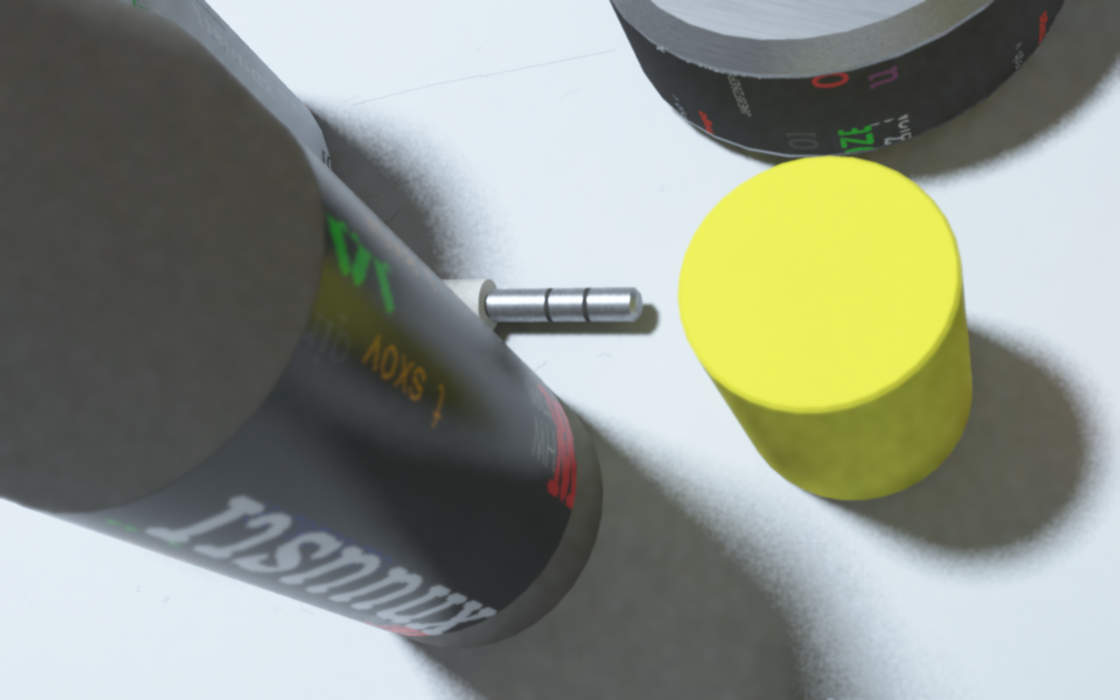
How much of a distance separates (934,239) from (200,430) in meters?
0.098

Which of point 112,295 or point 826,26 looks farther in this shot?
point 826,26

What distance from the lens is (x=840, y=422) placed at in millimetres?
161

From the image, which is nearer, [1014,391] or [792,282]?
[792,282]

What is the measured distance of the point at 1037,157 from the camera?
8.22 inches

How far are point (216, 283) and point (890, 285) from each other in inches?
3.55

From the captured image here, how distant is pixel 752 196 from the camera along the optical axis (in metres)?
0.171

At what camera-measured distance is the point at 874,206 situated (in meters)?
0.164

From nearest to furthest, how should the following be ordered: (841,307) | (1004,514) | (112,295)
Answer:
1. (112,295)
2. (841,307)
3. (1004,514)

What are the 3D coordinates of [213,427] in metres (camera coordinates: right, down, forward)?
(-0.034, 0.008, 0.119)

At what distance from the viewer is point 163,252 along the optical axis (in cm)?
10.6

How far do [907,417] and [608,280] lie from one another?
77mm

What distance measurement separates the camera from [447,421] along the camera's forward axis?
0.506ft

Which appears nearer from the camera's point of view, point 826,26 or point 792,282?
point 792,282

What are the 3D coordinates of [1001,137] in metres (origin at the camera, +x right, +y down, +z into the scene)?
(0.078, -0.038, 0.212)

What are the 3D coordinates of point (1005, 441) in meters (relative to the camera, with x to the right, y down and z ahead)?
(0.072, 0.015, 0.193)

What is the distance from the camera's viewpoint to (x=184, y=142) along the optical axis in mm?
108

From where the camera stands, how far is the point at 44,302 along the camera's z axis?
0.101 meters

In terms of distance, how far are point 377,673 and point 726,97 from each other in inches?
4.70

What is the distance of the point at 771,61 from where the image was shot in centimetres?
19.5

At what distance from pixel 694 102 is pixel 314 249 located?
4.41 inches

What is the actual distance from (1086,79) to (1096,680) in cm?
10.3

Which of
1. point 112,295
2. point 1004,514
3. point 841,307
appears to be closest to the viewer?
point 112,295
